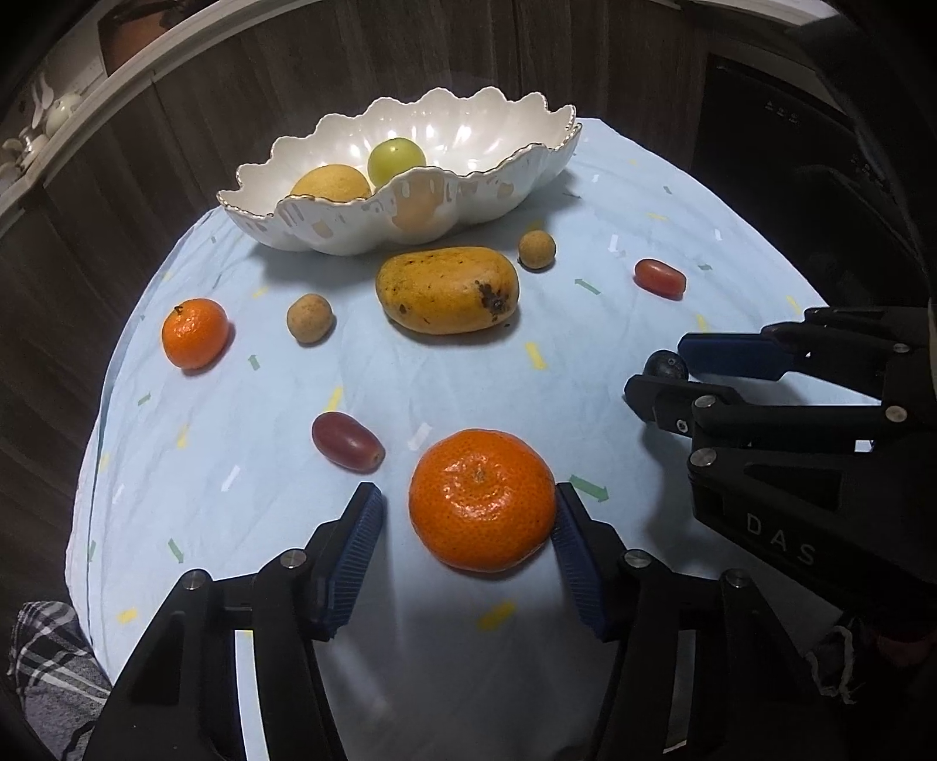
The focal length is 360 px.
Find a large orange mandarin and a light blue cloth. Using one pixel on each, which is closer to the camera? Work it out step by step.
Large orange mandarin: at (483, 503), depth: about 9.4 cm
Light blue cloth: at (209, 463), depth: about 14.4 cm
Depths: 9.4 < 14.4
Answer: large orange mandarin
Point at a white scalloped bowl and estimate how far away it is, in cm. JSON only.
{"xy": [492, 149], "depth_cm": 28.1}
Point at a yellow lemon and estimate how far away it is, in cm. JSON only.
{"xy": [333, 181], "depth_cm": 18.6}
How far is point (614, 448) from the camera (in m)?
0.13
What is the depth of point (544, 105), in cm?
23.1
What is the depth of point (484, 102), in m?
0.27
